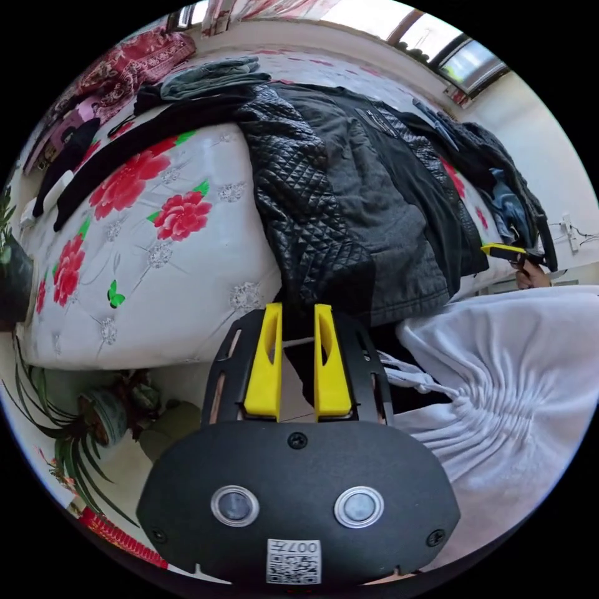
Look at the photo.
Between the black long sleeve at (324, 205) and pixel (393, 199), what's the distance? Answer in a sentence. The actual distance between the black long sleeve at (324, 205) and pixel (393, 199) is close to 5.1 inches.
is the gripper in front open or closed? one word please open
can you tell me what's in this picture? a gripper with yellow fingers is in front of a flowered bed with a dark jacket and other clothes laid out on it.
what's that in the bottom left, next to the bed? it's a potted plant with long, thin green leaves.
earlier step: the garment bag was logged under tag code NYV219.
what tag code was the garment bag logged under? NYV219
Distance from camera to the black long sleeve at (324, 205): does it exceed 4.1 inches? yes
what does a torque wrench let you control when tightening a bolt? how much torque is applied
